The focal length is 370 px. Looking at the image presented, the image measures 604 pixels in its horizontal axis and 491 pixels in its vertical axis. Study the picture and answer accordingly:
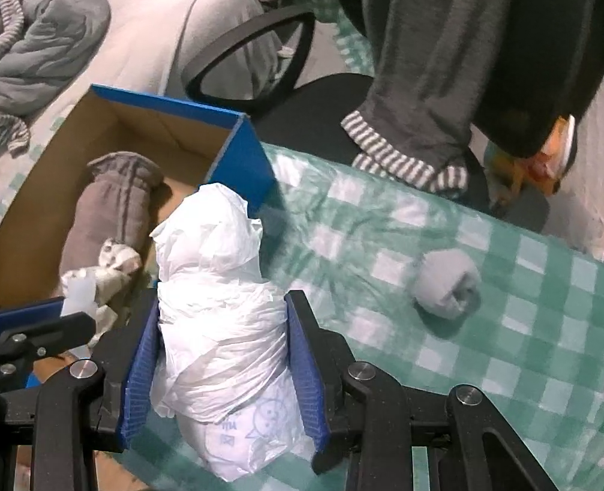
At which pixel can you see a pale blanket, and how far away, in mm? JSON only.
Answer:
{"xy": [189, 18], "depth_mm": 924}

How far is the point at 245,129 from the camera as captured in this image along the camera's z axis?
296mm

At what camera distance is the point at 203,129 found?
33.9cm

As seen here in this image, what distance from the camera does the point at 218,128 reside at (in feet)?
1.053

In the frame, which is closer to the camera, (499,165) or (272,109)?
(272,109)

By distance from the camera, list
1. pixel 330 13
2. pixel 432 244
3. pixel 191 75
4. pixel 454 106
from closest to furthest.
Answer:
pixel 432 244
pixel 454 106
pixel 191 75
pixel 330 13

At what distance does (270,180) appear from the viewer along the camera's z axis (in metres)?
0.385

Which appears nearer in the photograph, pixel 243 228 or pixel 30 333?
pixel 243 228

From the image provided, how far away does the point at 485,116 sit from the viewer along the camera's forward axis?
1.694 ft

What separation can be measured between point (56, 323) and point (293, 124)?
60.5cm

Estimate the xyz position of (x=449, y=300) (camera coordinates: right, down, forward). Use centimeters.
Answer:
(12.2, 4.6, 28.5)

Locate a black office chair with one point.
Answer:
(531, 18)

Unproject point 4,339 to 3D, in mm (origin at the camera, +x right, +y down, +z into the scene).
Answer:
(-129, 47, 123)

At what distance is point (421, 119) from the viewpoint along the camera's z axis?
593 mm

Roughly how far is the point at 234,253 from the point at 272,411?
0.049 meters

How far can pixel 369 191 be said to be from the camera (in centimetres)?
37.0

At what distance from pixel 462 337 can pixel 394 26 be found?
48.0 cm

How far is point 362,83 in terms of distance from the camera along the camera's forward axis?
2.285ft

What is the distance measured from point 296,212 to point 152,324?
0.944 ft
